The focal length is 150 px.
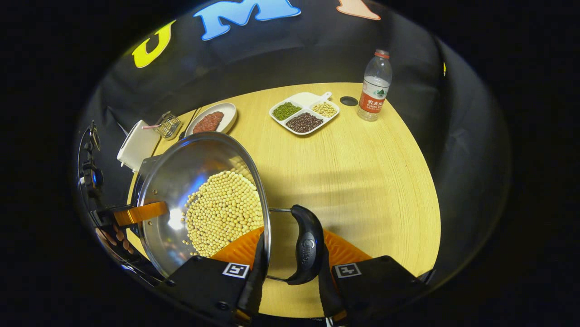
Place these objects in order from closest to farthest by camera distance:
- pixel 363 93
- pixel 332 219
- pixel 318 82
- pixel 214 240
1. pixel 214 240
2. pixel 332 219
3. pixel 363 93
4. pixel 318 82

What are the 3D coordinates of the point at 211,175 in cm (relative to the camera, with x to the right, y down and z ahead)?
(-13.1, 1.7, 21.5)

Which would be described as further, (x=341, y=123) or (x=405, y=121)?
(x=405, y=121)

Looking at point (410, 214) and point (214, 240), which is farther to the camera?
point (410, 214)

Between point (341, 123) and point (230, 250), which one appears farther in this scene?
point (341, 123)

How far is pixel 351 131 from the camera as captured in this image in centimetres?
32.6

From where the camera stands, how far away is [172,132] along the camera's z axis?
45.5cm

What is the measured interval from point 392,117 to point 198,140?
1.552 ft

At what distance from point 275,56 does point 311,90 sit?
20.3 centimetres

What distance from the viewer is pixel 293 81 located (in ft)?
1.59

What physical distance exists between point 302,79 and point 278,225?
561 millimetres

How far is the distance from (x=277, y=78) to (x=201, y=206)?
0.55 m

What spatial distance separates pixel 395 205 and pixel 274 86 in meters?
0.60

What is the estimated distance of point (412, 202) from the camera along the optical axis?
0.21 metres

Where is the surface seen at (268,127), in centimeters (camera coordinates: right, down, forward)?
(-6.1, -12.1, 38.2)

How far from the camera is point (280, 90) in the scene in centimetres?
49.1

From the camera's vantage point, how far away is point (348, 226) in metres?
0.22

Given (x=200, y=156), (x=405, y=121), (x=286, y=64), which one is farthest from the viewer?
(x=405, y=121)

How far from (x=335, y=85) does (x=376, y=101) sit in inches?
10.81

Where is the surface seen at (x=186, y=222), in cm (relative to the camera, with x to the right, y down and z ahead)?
(-18.6, 11.2, 19.3)

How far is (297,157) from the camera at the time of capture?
1.029 feet

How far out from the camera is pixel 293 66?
1.378 feet

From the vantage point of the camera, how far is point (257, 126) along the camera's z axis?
39.4cm
